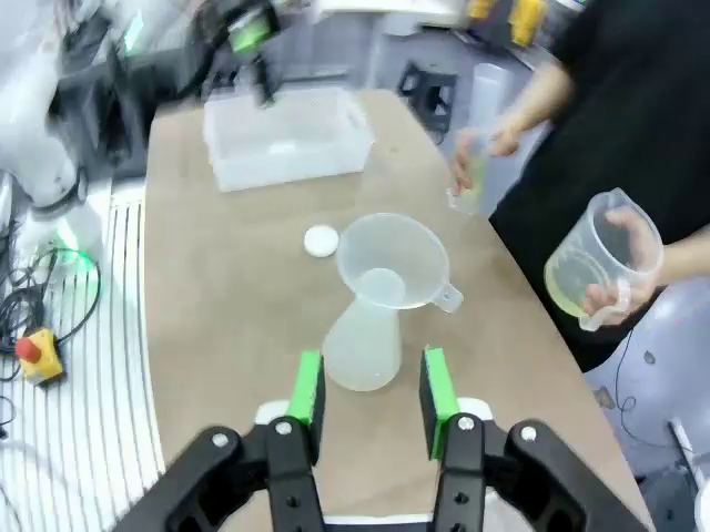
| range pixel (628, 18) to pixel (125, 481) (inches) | 38.8 |
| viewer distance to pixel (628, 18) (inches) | 14.7 |
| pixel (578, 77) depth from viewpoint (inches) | 19.7 |
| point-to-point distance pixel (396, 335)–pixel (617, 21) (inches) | 20.7 |
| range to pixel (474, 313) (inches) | 23.2 |
